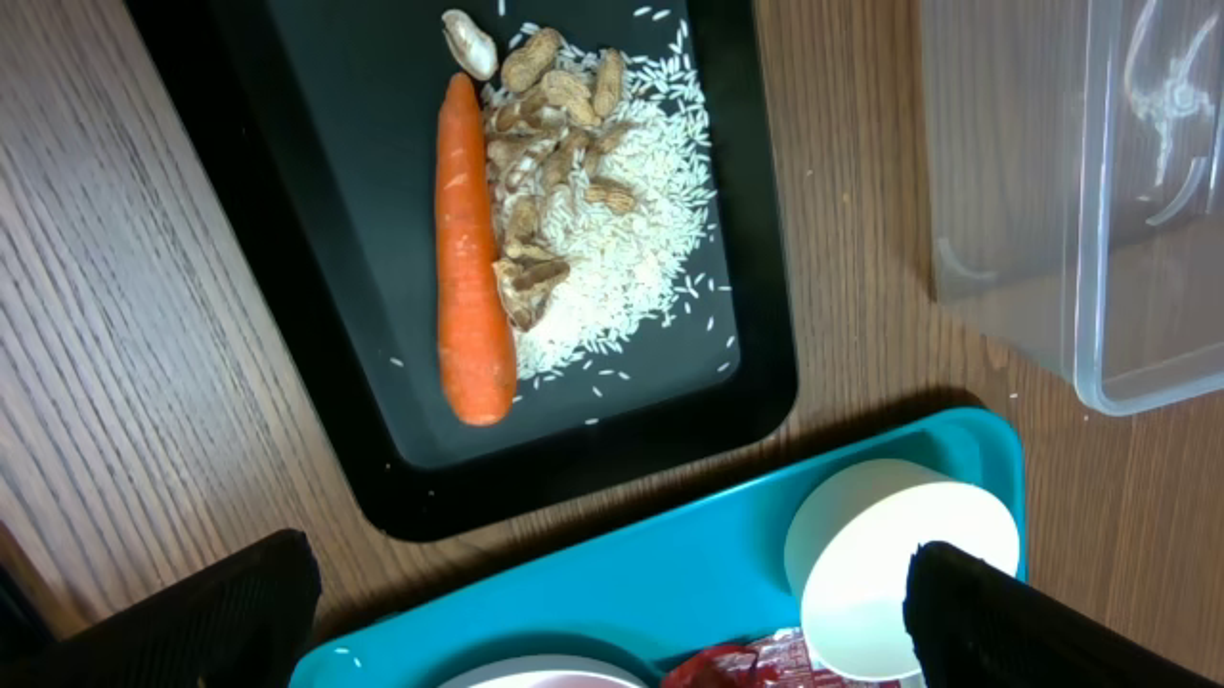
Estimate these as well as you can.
**If you stretched a string from the black tray at pixel (x=303, y=77) straight to the carrot at pixel (x=473, y=325), how long would it be, in cm?**
10.9 centimetres

**Not the length, the width: how wide is the carrot, in cm?**
2.3 centimetres

**I'm curious how long the carrot is. (Unit: cm)**
13.2 centimetres

**Let me know the depth of the black tray at pixel (x=303, y=77). (Unit: cm)**
22.4 centimetres

